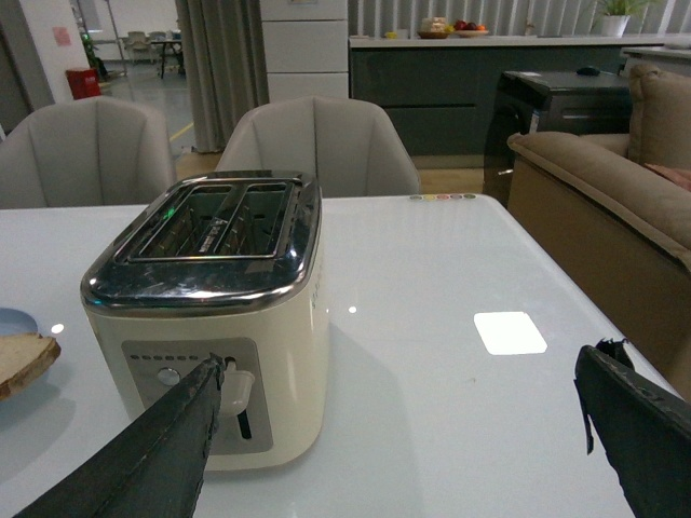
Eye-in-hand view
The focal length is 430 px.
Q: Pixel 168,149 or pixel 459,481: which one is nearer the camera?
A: pixel 459,481
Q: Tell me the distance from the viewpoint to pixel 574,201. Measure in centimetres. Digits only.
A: 136.5
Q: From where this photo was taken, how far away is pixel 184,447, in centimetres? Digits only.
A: 8.1
